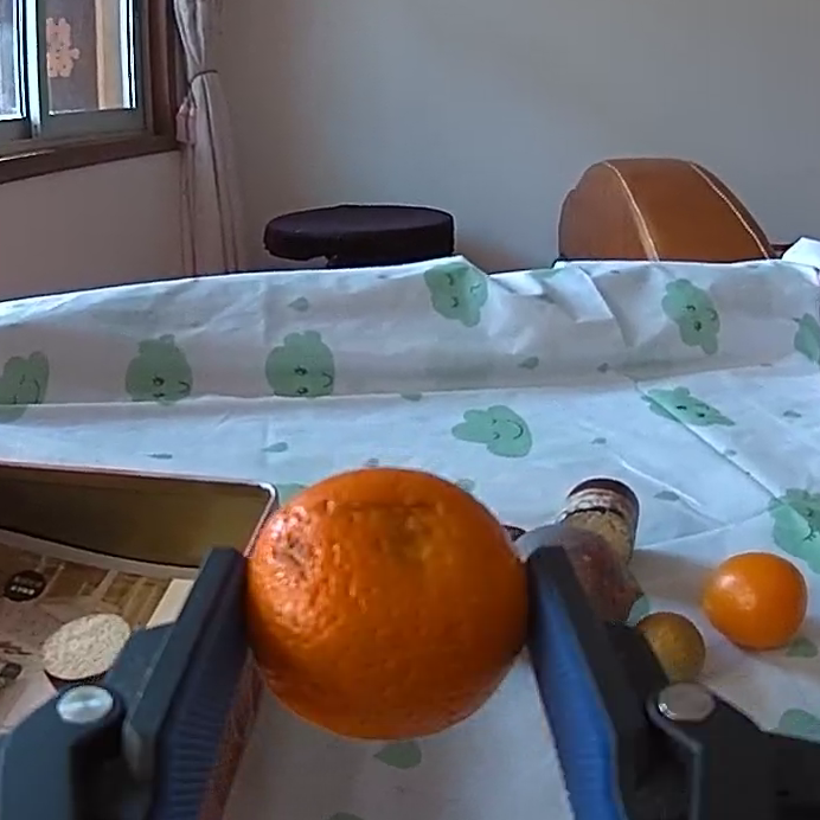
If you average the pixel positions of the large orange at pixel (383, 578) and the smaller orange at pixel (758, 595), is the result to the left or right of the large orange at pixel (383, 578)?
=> right
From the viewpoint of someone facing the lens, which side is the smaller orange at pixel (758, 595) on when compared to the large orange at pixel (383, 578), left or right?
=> left
